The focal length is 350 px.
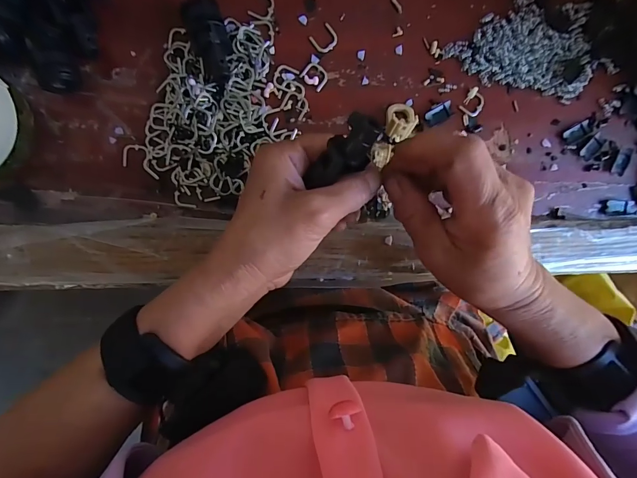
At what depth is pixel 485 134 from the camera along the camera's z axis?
11.67 inches

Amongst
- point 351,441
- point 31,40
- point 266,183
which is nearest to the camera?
point 351,441

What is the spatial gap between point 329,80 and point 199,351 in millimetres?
219

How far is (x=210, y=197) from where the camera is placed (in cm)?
26.3

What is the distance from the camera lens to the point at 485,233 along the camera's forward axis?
0.560 ft

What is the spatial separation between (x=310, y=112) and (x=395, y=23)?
0.096m

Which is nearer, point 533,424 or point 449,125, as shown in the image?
point 533,424

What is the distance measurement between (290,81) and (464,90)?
0.457 ft

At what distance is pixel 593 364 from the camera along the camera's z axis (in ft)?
0.696

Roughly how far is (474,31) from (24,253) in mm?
376

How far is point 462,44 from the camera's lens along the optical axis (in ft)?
0.942

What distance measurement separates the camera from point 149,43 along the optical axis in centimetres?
25.4

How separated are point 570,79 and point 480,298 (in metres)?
0.221

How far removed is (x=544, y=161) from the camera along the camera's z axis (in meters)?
0.304

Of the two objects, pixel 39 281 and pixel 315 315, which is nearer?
pixel 39 281

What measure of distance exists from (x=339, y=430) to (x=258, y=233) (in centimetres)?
9.7

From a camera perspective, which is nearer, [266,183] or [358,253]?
[266,183]

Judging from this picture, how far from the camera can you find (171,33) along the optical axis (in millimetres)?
257

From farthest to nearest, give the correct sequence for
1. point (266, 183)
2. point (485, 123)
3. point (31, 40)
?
point (485, 123) > point (31, 40) > point (266, 183)

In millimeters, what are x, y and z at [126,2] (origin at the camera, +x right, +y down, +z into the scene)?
(-134, -164, 242)

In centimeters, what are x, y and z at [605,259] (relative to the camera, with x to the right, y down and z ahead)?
(23.4, 1.7, 29.7)

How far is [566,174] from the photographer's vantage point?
0.307 m

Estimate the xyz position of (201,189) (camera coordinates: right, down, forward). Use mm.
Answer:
(-90, -37, 261)
